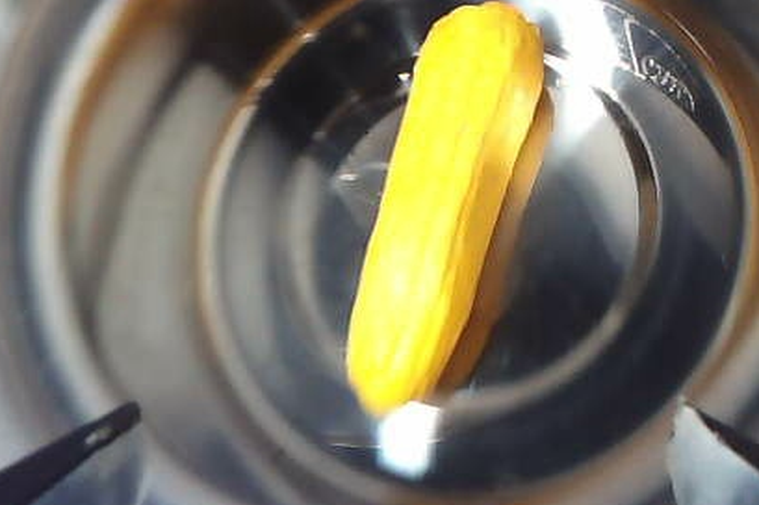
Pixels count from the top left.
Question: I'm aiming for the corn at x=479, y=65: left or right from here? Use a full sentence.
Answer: To grasp the corn at x=479, y=65, the jaws have to slide right.

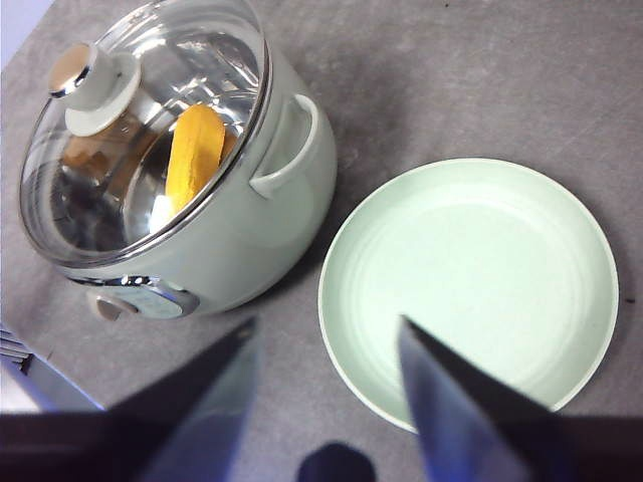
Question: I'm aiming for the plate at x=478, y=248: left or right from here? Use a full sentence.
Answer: To grasp the plate at x=478, y=248, the jaws have to slide right.

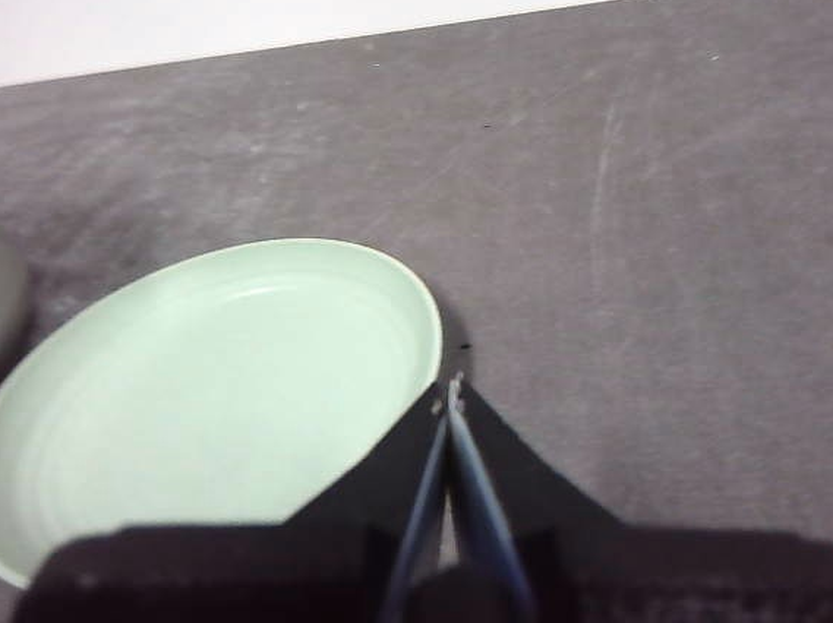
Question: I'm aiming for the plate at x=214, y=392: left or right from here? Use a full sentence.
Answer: To grasp the plate at x=214, y=392, the jaws have to slide left.

